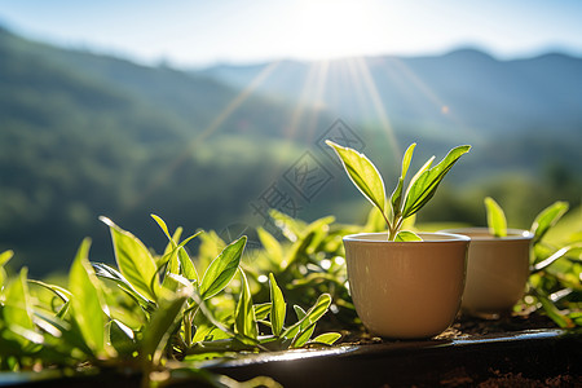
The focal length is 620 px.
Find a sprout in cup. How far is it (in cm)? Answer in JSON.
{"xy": [398, 195], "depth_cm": 37.7}
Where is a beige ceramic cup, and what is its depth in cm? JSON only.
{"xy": [406, 282], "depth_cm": 36.5}
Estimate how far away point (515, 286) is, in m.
0.460
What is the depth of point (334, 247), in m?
0.511
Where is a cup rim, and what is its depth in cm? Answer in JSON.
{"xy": [422, 234], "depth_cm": 41.5}
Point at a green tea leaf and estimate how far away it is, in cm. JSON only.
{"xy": [87, 300], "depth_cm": 28.6}
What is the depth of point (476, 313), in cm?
47.4
